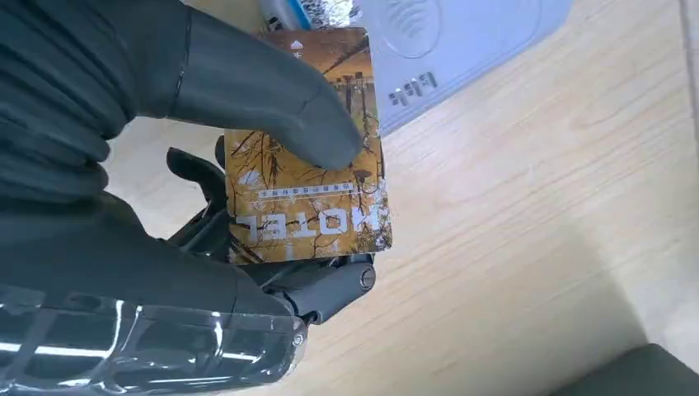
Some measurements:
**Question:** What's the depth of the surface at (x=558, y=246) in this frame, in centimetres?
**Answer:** 26.6 centimetres.

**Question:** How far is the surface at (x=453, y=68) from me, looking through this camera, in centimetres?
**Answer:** 16.4 centimetres.

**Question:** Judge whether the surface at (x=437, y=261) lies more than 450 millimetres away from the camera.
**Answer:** No.

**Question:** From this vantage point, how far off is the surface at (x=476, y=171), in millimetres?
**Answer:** 222 millimetres.

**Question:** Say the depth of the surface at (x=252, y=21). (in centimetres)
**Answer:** 16.6 centimetres.

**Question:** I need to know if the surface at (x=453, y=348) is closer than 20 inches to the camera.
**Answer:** Yes.

